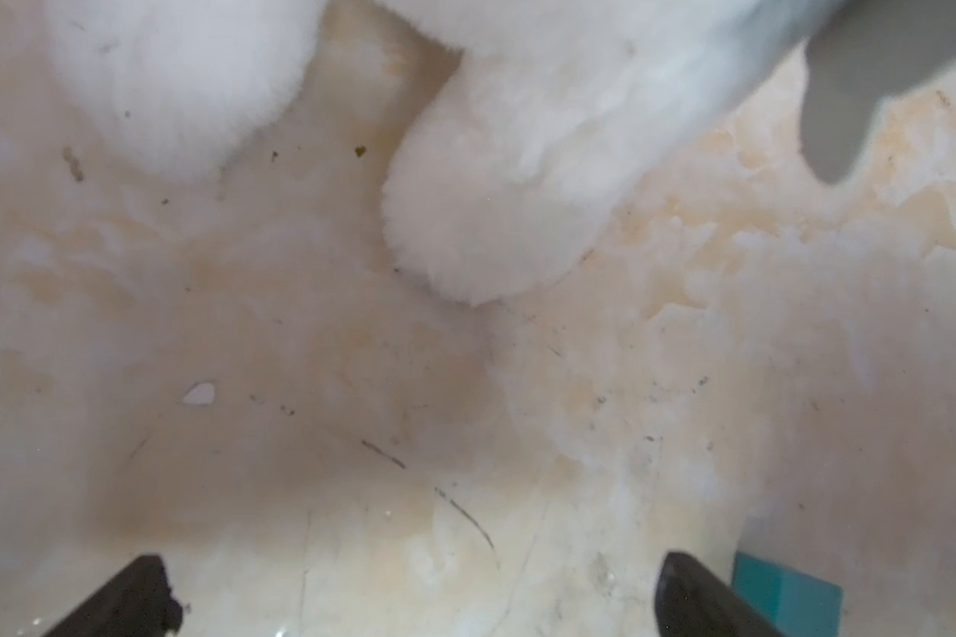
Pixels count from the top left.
Ignoring sideways offset, the green square block at pixel column 801, row 602 is ahead of the fingertips along the gripper's axis by 4 centimeters.
In this camera frame, the fingers aim at the green square block at pixel column 801, row 602 once they move down.
To bring the tool in line with the green square block at pixel column 801, row 602, nudge it right.
